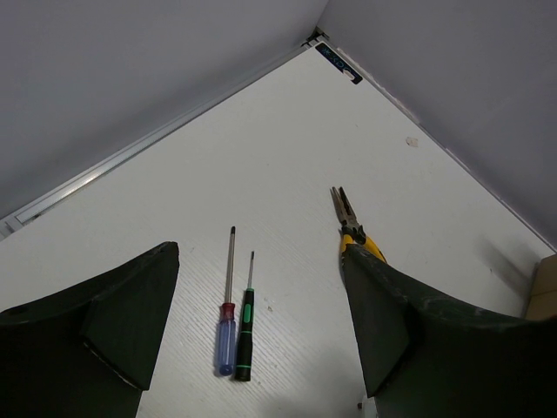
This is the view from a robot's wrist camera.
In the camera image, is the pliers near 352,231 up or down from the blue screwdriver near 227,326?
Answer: up
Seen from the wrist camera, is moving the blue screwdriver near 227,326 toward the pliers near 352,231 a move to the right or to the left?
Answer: right
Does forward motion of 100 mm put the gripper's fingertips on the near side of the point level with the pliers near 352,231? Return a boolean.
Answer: True
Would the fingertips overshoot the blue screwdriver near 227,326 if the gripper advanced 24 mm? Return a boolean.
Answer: False
